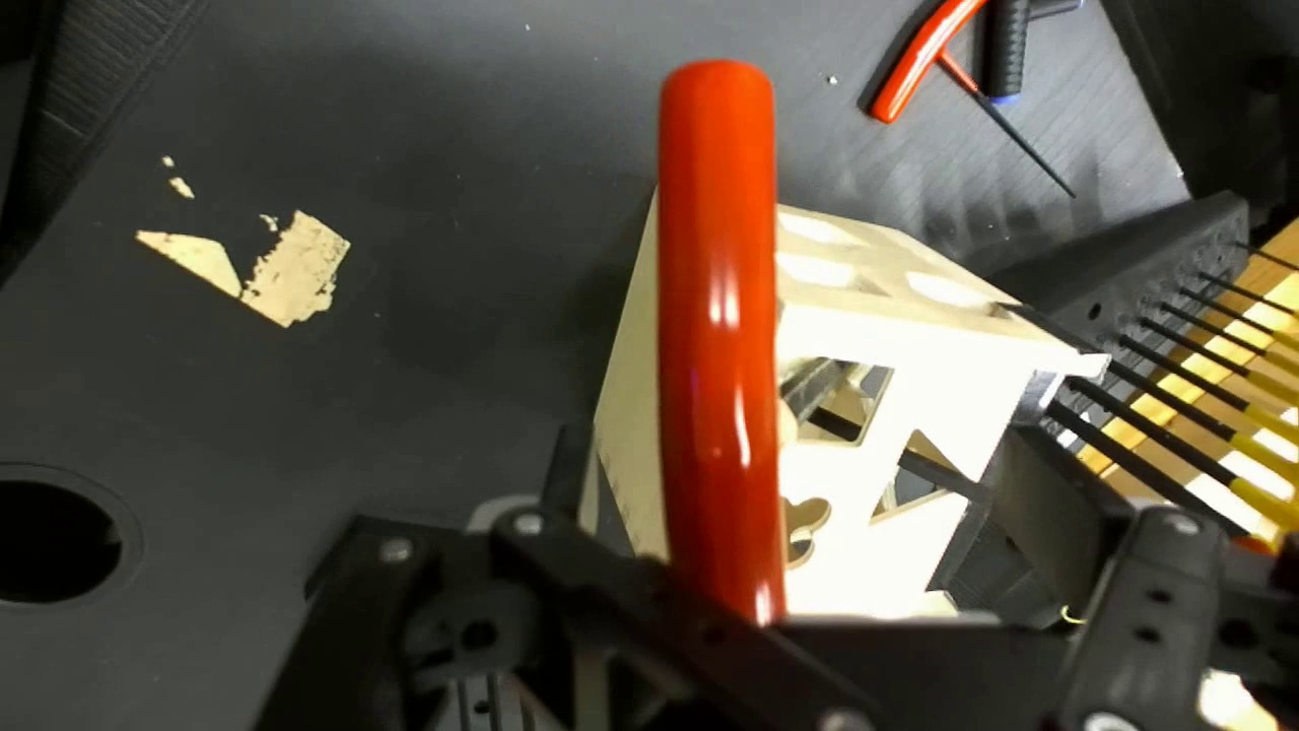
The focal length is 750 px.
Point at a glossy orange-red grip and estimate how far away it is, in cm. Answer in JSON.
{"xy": [714, 110], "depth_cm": 10.8}
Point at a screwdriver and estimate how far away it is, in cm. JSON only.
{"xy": [949, 64], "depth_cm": 34.9}
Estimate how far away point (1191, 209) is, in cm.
43.2
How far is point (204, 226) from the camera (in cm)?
29.8
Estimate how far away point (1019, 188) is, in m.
0.40
